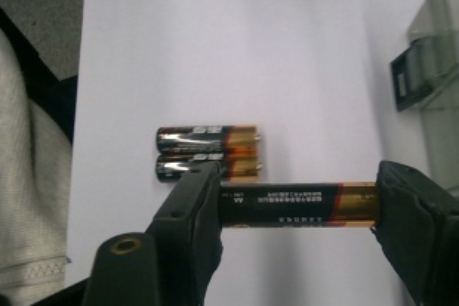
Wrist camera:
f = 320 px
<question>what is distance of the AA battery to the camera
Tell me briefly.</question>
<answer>Along the camera's viewing axis, the AA battery is 8.3 cm out.</answer>
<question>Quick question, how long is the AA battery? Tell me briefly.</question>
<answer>Physically, the AA battery is about 4.2 cm in length.</answer>
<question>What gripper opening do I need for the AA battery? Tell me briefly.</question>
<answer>The AA battery has a width of 1.1 cm.</answer>
